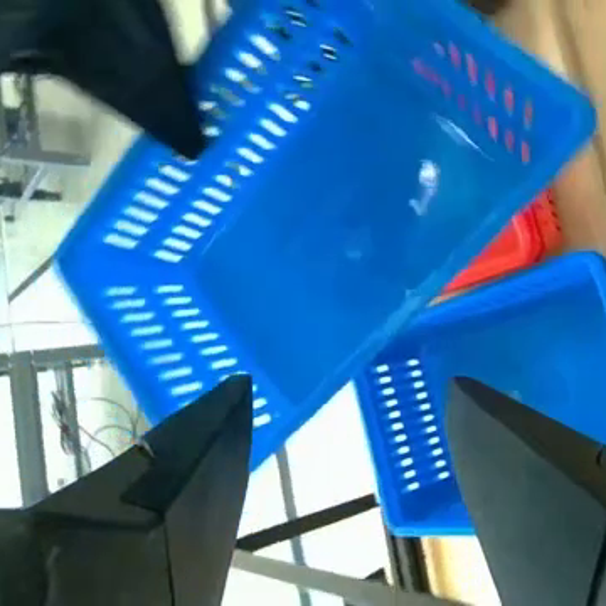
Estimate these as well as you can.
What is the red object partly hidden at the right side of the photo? It looks like a red plastic basket or bin.
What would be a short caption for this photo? Gripper view of blue plastic baskets
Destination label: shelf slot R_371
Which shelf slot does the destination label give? The destination label gives shelf slot R_371.
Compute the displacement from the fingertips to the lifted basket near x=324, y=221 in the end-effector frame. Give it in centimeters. 0.5 centimeters left, 1.4 centimeters up, 11.8 centimeters forward
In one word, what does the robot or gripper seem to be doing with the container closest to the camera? Lifting
